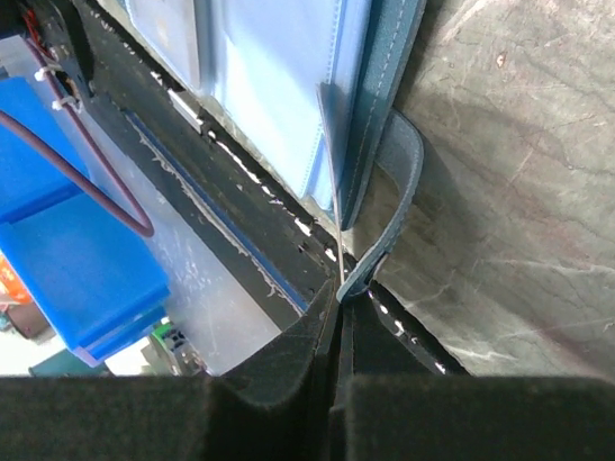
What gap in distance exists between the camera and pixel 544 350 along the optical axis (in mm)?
133

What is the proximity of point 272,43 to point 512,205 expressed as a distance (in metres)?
0.086

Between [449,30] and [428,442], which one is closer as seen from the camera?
[428,442]

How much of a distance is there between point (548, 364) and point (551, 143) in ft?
0.233

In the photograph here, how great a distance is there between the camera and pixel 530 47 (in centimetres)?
9.2

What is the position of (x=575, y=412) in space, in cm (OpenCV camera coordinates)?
(1.7, 1.2, 3.0)

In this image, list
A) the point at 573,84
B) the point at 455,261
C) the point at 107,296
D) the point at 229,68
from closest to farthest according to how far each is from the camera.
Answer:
1. the point at 573,84
2. the point at 455,261
3. the point at 229,68
4. the point at 107,296

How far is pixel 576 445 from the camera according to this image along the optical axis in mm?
28

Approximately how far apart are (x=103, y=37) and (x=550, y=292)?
0.286 meters

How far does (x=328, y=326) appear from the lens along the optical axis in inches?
4.01

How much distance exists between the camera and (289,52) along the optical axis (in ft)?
0.474

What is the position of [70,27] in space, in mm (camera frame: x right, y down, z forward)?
(-144, -125, 315)

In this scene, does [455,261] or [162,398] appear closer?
[162,398]

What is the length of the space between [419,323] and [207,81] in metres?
0.127

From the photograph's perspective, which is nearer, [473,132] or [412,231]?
[473,132]

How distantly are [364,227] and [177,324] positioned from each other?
22.42 inches

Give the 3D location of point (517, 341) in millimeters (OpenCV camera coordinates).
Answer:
(64, 34, 141)

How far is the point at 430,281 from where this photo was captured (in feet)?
0.532

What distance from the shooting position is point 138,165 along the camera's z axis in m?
0.378

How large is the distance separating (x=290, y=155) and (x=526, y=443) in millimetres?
156

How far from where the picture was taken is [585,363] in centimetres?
12.3

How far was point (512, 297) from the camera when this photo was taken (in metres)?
0.133

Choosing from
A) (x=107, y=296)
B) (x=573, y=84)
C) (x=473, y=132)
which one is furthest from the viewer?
(x=107, y=296)
